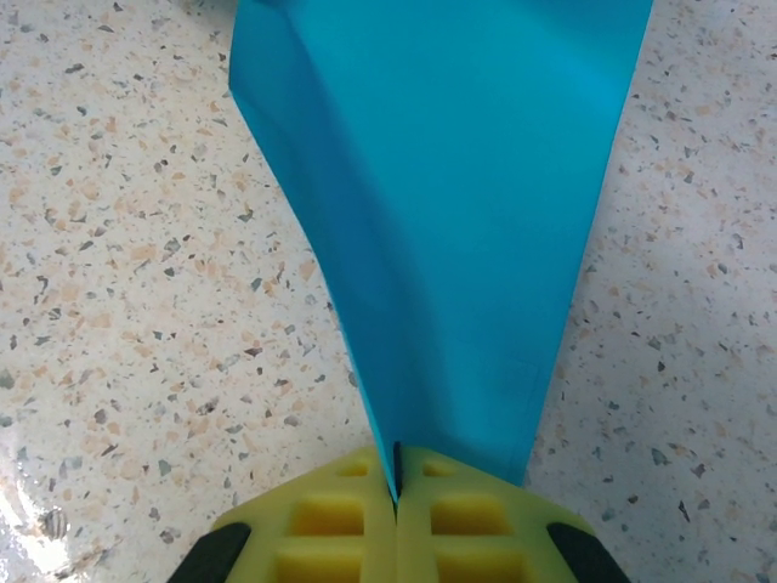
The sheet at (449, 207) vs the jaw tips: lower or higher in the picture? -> In the picture, the sheet at (449, 207) appears higher than the jaw tips.
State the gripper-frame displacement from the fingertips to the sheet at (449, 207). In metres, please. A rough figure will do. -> That's 0.01 metres right, 0.04 metres up and 0.04 metres forward.
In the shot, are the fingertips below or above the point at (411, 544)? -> The fingertips appear above the point at (411, 544) in the shot.
